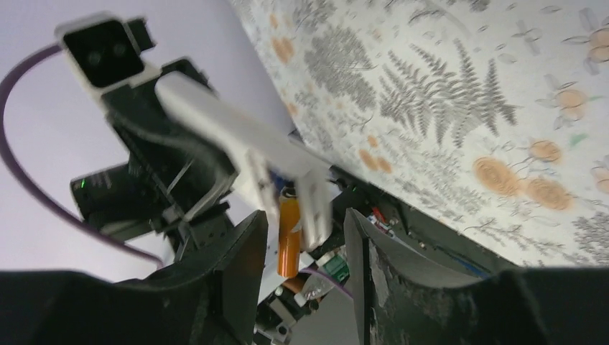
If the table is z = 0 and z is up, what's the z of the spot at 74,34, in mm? 203 mm
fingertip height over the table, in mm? 157 mm
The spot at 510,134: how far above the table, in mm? 0 mm
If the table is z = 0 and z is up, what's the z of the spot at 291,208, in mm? 162 mm
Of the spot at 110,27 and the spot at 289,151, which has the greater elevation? The spot at 110,27
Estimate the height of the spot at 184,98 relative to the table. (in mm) 171 mm
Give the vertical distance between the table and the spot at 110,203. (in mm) 270 mm
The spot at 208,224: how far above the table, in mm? 223 mm
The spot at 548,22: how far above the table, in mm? 0 mm
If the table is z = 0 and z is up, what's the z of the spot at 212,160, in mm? 177 mm
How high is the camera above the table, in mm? 175 mm
